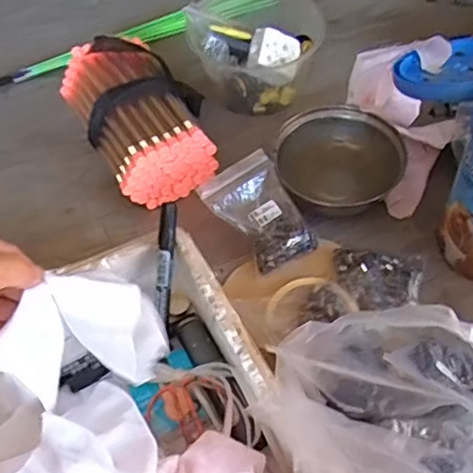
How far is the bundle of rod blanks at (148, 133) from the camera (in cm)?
70.6
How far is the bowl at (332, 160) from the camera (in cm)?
68.4
